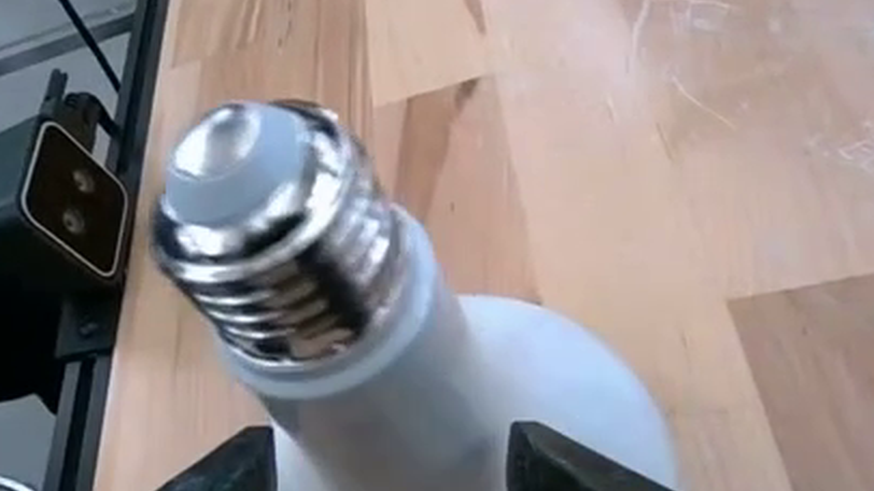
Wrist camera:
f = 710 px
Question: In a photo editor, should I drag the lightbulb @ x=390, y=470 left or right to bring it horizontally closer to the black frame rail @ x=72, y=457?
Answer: left

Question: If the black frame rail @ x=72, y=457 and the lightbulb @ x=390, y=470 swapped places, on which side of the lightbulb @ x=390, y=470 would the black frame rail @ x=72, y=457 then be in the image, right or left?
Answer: right

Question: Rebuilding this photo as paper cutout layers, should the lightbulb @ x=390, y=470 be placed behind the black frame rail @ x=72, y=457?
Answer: no

